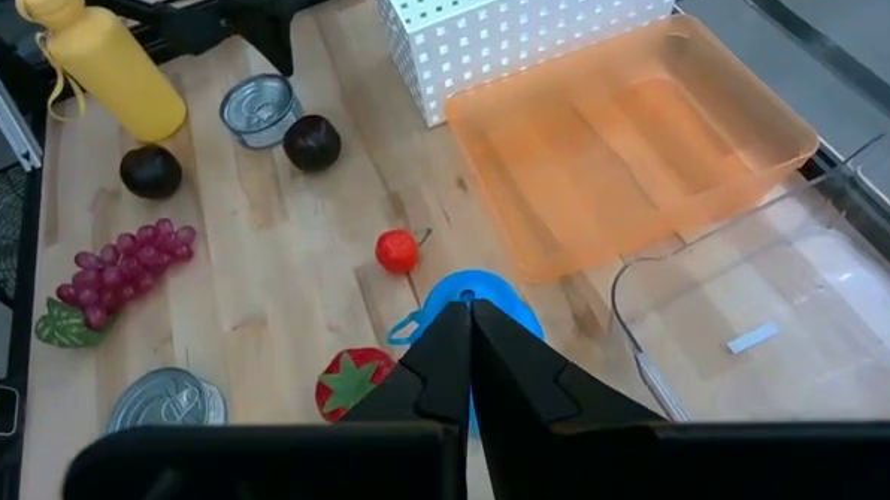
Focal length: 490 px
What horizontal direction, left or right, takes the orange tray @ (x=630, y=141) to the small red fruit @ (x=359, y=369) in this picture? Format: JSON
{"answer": "left"}
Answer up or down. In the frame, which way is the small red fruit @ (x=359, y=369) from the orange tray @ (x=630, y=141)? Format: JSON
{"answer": "down"}
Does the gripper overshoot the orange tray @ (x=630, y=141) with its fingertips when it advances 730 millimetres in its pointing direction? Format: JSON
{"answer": true}
